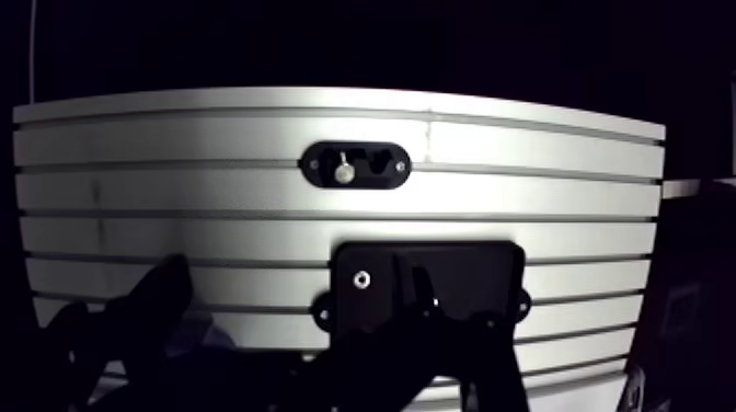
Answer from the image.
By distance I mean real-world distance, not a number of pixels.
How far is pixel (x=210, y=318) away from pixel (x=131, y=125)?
They're about 8.6 inches apart.
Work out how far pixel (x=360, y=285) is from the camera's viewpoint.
Looks like 16.6 inches.
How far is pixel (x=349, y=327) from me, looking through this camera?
16.9 inches.
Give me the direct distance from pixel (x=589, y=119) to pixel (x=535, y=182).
Best guess: 4.1 inches.
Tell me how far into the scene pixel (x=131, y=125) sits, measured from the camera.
Approximately 14.7 inches.
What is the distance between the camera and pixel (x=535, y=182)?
The depth is 16.8 inches.
